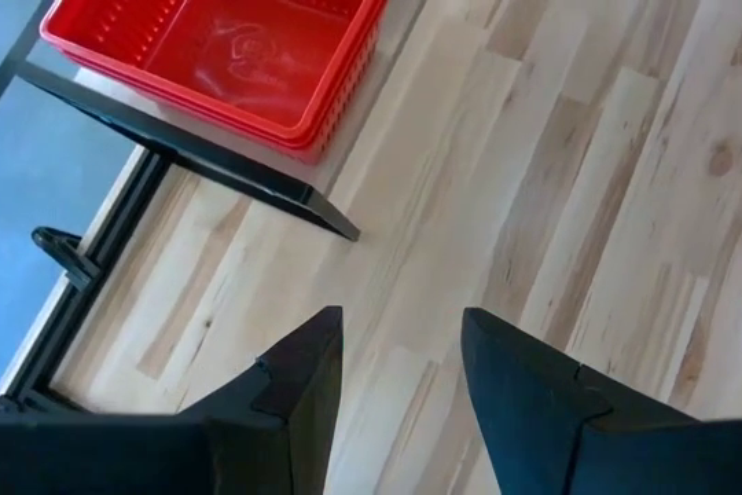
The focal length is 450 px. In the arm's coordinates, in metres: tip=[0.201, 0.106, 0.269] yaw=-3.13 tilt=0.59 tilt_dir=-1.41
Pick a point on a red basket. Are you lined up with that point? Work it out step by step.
Red basket: at (254, 62)
Spot straight below the gripper: (416, 350)
Gap right in the image: about -0.098 m
Gap up in the image: about 0.177 m
Image right, in the arm's axes = (cos(yaw), sin(yaw)) = (cos(-3.13), sin(-3.13)) = (-1.000, -0.012)
Image up, in the arm's axes = (-sin(yaw), cos(yaw)) = (0.012, -1.000)
Move = gap right * image right + gap up * image up = -0.098 * (-1.000, -0.012) + 0.177 * (0.012, -1.000) = (0.100, -0.176) m
Target = tip + move = (0.201, 0.106) + (0.100, -0.176) = (0.301, -0.070) m
Distance to move = sqrt(0.100^2 + (-0.176)^2) = 0.202 m
Lined up (within 0.02 m)? 0.202 >= 0.02, so no
